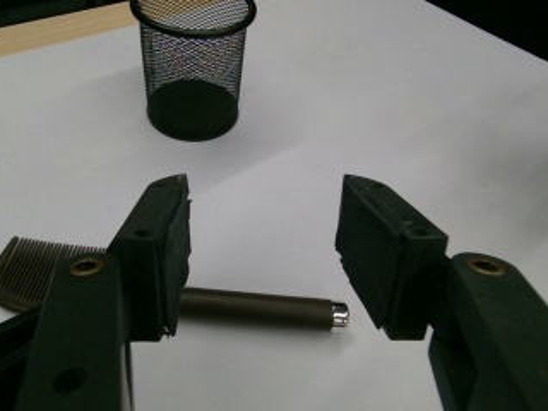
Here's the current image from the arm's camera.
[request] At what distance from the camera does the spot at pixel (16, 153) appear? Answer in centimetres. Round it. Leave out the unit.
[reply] 27
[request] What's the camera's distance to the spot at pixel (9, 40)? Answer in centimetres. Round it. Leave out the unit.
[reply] 40
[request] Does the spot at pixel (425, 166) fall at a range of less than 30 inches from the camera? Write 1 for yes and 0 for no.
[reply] 1
